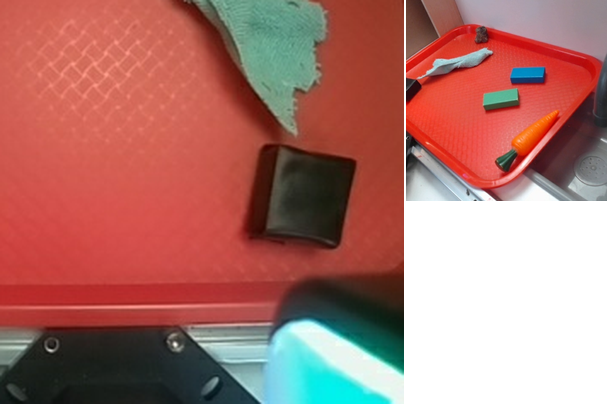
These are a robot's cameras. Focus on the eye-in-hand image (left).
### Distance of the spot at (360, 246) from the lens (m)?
0.325

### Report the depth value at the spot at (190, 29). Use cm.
30.3

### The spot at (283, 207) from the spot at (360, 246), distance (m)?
0.055

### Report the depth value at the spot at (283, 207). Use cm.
29.7

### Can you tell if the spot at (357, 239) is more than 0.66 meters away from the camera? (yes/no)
no

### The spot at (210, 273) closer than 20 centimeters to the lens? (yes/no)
no

